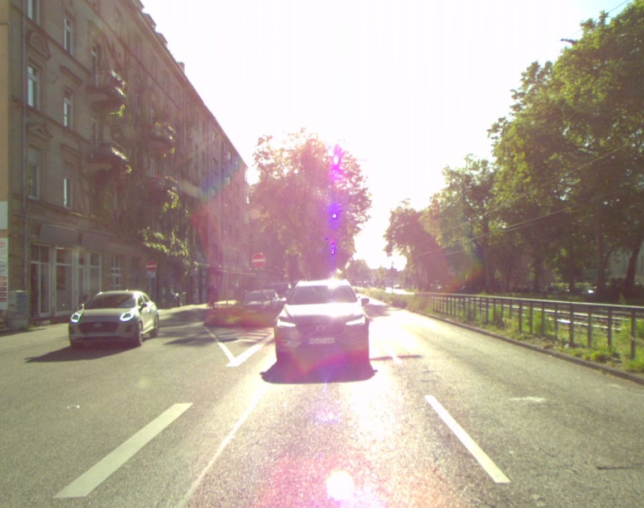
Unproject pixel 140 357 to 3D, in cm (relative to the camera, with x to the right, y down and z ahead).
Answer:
(-444, 256, 1246)

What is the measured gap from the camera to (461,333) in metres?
15.7

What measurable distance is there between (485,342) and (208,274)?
37.9 metres

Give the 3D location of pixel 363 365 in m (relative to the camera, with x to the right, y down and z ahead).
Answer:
(0.87, 2.30, 10.25)

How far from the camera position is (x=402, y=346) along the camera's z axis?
1282 cm

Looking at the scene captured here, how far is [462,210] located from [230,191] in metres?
31.0

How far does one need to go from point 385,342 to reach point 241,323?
26.7 ft

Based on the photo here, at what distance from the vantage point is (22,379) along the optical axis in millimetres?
9966

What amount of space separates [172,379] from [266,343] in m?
5.33

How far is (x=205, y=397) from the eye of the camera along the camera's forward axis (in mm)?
7653

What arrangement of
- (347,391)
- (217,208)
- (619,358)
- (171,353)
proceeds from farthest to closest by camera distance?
(217,208) > (171,353) > (619,358) > (347,391)

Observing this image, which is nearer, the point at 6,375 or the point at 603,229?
the point at 6,375

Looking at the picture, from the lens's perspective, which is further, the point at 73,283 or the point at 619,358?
the point at 73,283

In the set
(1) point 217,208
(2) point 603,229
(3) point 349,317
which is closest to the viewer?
(3) point 349,317

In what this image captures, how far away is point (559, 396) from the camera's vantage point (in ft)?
22.9

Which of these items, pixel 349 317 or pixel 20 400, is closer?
pixel 20 400

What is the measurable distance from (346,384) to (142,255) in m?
25.7

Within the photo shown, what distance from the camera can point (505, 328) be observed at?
15.0m

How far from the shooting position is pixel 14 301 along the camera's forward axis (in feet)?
59.4

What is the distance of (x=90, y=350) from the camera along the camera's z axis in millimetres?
14228

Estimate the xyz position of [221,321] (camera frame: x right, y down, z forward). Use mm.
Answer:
(-4042, 2786, 20613)

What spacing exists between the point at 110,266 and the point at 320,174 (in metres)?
31.9

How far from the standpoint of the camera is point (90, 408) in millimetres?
7286
